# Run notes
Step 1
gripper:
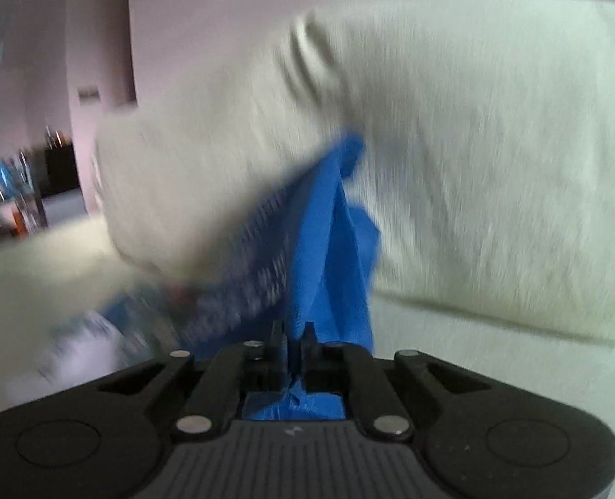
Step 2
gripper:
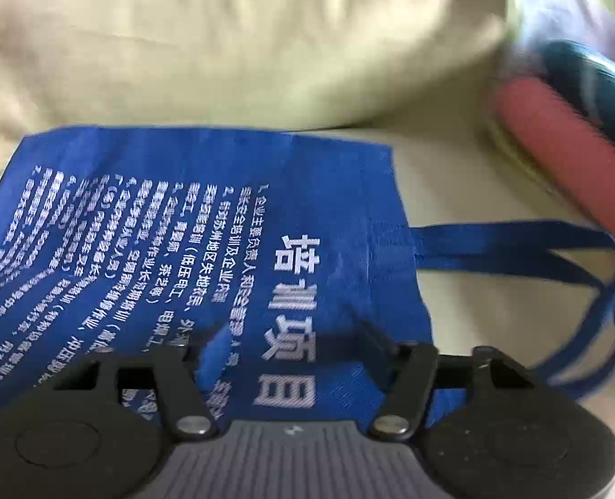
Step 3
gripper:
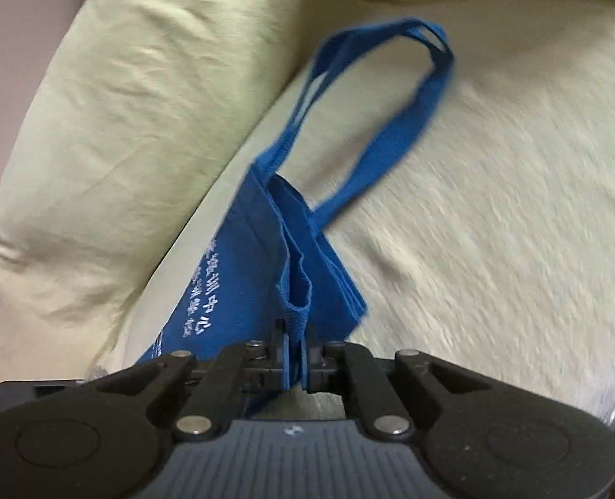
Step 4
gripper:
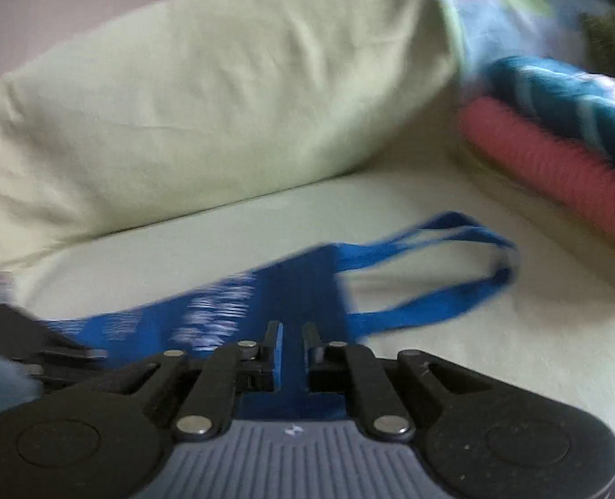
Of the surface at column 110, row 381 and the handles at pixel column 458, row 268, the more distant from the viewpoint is the handles at pixel column 458, row 268.
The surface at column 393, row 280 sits 11.3 inches from the camera.
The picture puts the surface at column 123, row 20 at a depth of 18.7 inches.
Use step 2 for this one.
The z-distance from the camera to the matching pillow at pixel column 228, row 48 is 15.2 inches.
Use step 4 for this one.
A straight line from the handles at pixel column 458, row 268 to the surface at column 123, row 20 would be 27.9 inches long.
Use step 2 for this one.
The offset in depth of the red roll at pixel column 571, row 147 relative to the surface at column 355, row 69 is -4.3 inches.
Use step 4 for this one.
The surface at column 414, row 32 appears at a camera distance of 19.0 inches.
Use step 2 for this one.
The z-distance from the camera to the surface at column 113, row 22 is 13.7 inches.
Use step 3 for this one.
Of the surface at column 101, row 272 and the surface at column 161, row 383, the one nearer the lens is the surface at column 161, row 383.
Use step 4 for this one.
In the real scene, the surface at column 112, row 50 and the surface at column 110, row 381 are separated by 26.4 inches, point to point.
